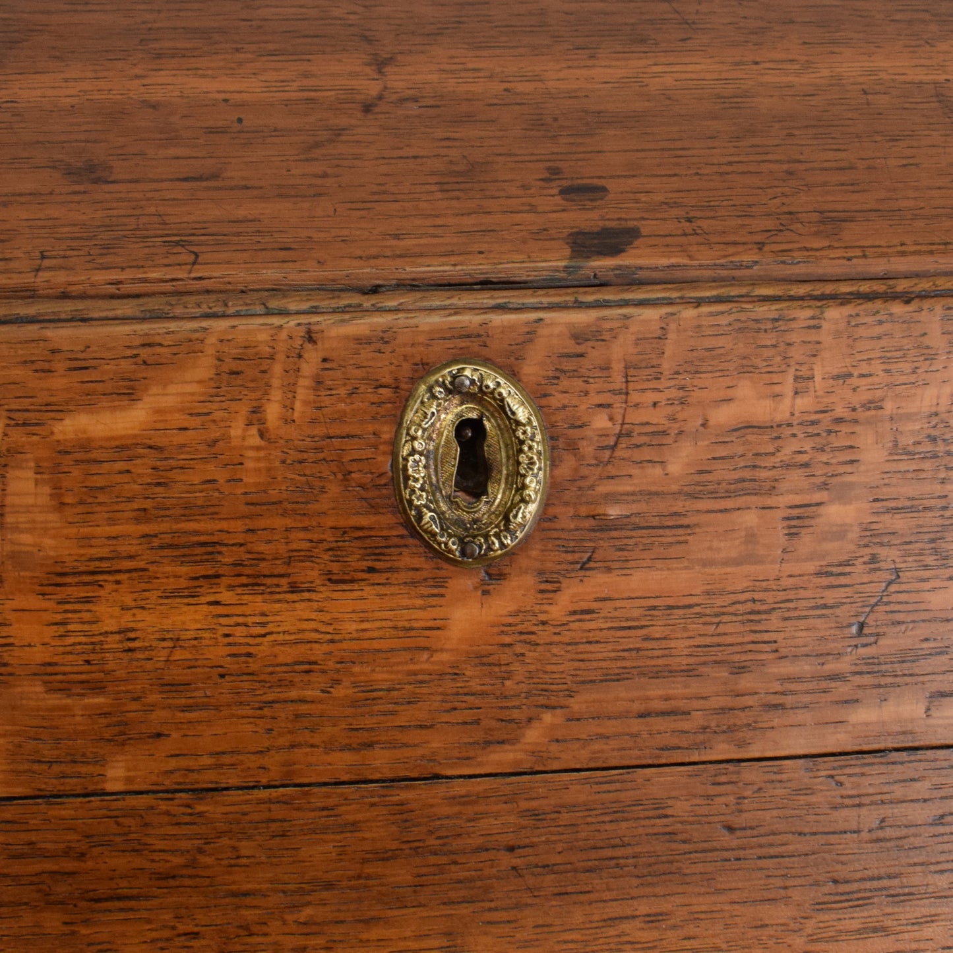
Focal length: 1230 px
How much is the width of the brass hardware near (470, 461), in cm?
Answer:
3.3cm
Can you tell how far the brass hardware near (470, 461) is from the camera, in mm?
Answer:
268mm
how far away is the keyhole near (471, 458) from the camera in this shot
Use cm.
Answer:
26.8cm
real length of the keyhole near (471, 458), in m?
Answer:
0.018m
